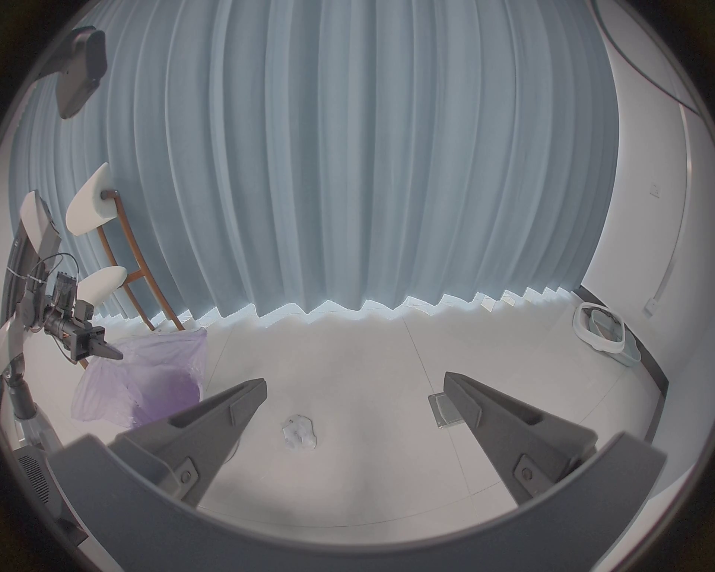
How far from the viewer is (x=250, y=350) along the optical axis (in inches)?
27.35

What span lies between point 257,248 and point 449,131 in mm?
801

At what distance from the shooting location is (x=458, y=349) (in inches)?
27.13

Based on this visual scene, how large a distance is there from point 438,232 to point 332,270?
457 millimetres

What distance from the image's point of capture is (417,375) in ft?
2.00

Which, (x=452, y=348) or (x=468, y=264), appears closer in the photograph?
(x=452, y=348)

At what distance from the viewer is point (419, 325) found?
807 mm

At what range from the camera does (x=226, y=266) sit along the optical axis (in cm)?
72.0

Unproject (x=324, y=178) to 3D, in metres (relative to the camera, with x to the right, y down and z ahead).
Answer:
(-0.113, -0.370, 0.603)

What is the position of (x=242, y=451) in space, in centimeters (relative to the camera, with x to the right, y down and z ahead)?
(-32.0, 45.6, 38.7)

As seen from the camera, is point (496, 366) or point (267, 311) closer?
point (496, 366)

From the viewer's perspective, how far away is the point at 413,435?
444 mm

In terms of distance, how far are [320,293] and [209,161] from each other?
688mm

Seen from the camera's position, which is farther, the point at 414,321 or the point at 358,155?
the point at 414,321

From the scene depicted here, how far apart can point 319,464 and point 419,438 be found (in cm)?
27.5

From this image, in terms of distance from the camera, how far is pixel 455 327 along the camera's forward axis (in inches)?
30.98

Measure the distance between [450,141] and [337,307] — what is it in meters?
0.82

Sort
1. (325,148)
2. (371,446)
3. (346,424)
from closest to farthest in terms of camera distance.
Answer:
(371,446) < (346,424) < (325,148)

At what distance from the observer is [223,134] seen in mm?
406

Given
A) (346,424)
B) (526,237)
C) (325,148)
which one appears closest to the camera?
(346,424)

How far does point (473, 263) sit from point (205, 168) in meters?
1.14

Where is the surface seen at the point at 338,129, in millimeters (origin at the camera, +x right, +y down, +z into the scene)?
(-60, -488, 493)

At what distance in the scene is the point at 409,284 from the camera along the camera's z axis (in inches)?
33.92
